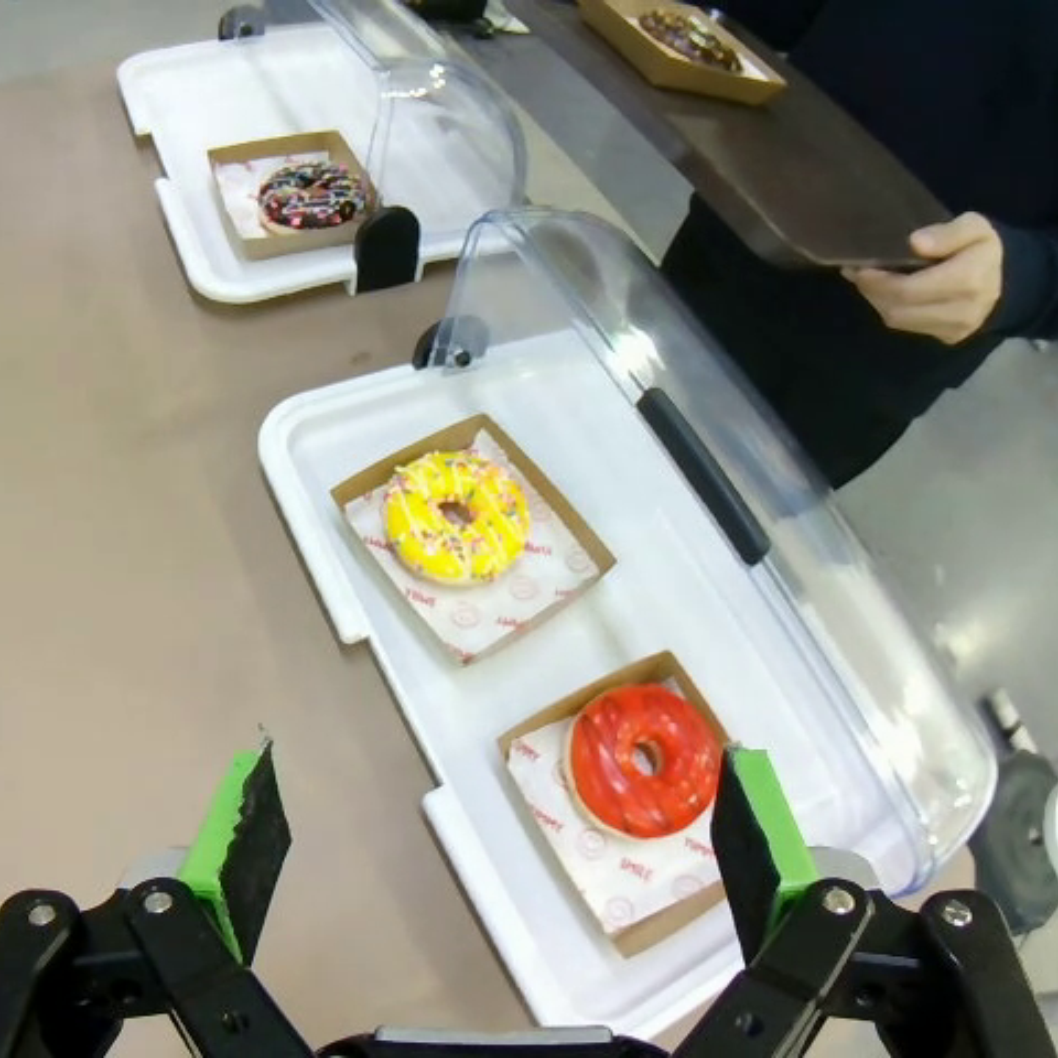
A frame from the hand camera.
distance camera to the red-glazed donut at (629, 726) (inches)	17.6
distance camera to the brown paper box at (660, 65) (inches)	19.7
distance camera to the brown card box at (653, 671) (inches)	19.1
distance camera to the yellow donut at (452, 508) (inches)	20.0
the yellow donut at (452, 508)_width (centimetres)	9.4
